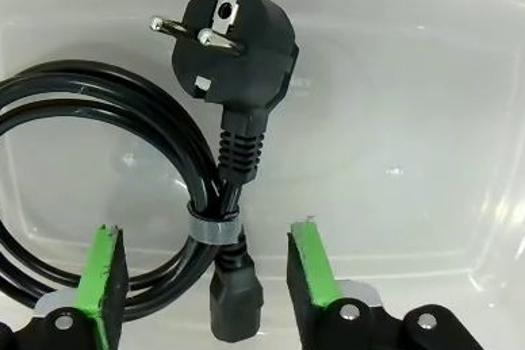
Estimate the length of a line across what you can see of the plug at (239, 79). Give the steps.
Actual span ≈ 3.5 cm
Edges: (199, 98), (298, 52)
Apparent span = √((298 − 199)² + (98 − 52)²) = 109 px
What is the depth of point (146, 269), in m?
0.22
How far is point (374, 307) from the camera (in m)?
0.11
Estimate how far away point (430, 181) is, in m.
0.21
